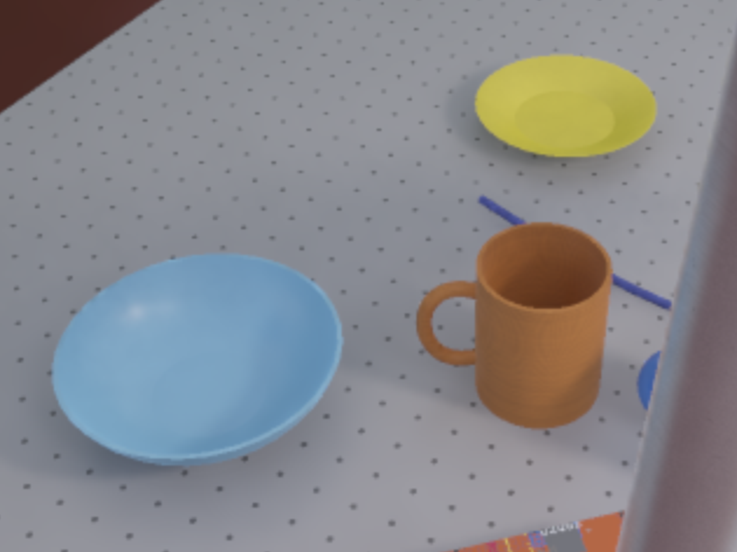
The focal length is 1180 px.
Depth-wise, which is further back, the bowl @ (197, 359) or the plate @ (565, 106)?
plate
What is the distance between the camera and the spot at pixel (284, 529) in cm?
68.7
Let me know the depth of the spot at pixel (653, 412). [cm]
34.5
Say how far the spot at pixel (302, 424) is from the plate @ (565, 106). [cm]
39.2
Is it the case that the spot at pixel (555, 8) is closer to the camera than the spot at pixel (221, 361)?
no
